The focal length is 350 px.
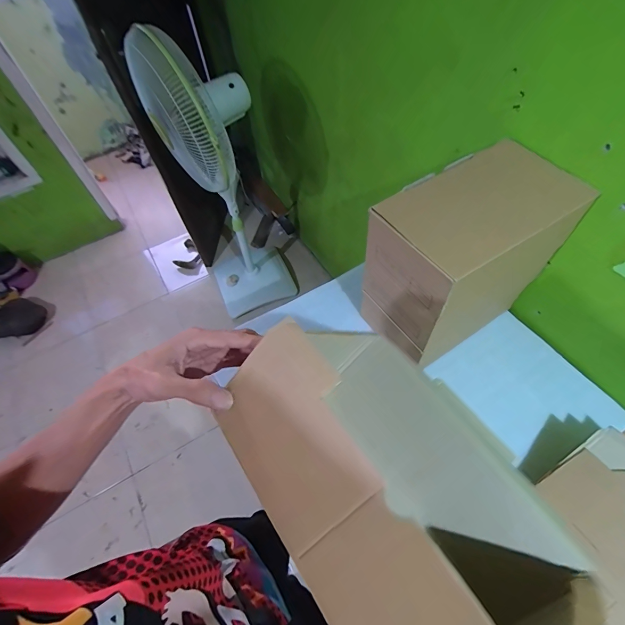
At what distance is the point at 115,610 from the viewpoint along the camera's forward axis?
0.239 m

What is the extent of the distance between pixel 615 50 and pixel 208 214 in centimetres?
150.9

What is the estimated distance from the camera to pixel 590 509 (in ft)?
1.814

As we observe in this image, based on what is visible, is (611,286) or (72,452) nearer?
(72,452)

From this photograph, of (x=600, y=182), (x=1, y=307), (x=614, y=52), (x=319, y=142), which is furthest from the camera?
(x=1, y=307)

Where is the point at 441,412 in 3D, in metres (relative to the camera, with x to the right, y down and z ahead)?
(0.196, 0.153, 0.529)

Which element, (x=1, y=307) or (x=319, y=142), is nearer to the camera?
(x=319, y=142)

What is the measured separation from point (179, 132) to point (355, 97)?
0.526 m

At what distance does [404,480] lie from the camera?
0.524 m

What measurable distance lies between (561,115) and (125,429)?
1.766m

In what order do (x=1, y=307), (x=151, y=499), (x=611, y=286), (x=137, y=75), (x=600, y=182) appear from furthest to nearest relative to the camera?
(x=1, y=307)
(x=151, y=499)
(x=137, y=75)
(x=611, y=286)
(x=600, y=182)

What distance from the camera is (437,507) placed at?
0.501 meters

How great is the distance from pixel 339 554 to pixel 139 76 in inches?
44.57

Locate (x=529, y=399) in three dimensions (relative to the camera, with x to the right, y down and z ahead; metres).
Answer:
(0.461, 0.185, 0.734)

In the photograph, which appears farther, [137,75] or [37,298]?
[37,298]

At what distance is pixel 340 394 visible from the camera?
54.3 cm

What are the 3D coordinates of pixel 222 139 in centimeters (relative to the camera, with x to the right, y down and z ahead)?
(-24.7, -47.3, 94.8)

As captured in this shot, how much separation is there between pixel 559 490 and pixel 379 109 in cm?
101.6

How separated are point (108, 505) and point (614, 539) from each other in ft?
5.224

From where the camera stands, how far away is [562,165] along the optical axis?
0.595m

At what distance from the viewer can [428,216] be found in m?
0.585

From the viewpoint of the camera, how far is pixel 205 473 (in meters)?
1.458

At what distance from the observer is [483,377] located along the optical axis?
76.3 cm
